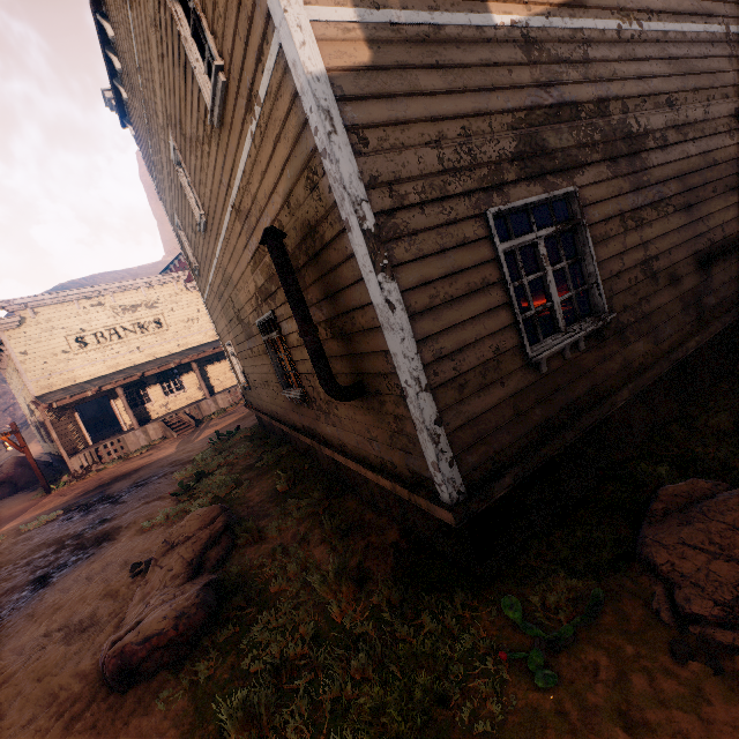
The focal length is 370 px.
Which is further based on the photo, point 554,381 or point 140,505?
point 140,505

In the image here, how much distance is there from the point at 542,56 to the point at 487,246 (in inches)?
87.1

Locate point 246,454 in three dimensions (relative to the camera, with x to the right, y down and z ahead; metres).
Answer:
(-3.66, 2.53, 11.00)

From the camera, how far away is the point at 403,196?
3.04 meters

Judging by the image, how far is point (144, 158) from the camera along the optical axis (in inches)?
477

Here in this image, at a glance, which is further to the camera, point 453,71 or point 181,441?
point 181,441

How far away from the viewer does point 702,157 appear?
533cm

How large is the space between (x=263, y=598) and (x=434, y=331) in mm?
3884

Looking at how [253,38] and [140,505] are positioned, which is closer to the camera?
[253,38]

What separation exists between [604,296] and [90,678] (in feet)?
24.0

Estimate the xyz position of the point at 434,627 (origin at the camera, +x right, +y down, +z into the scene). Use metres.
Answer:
(0.58, 2.30, 3.29)

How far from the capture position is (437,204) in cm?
321

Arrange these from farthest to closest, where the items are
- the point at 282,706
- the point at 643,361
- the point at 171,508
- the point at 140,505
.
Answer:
the point at 140,505 > the point at 171,508 > the point at 643,361 > the point at 282,706

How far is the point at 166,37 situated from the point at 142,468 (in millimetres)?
13866

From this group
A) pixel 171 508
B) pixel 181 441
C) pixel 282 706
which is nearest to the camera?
pixel 282 706

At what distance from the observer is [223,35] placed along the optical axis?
3621 millimetres

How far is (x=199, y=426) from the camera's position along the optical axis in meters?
19.6

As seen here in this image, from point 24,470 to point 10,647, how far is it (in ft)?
63.4

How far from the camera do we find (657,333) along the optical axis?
475cm

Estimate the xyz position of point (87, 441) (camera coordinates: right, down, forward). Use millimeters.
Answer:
(-14660, 3748, 19188)

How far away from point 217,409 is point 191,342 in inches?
191

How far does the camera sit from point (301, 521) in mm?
6016

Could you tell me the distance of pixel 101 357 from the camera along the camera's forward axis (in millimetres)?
20125
